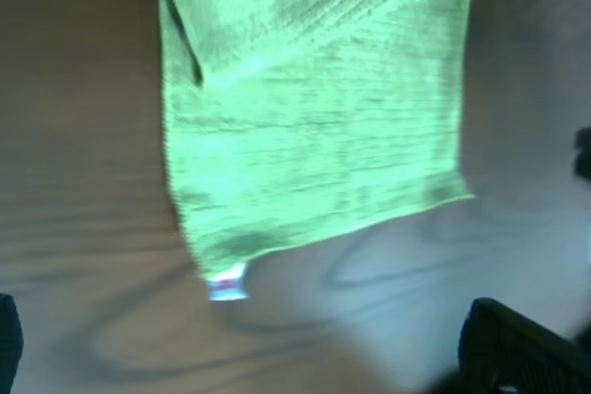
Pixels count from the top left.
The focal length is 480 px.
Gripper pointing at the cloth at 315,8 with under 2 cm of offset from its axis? no
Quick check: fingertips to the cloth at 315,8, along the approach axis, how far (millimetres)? Approximately 268 mm.
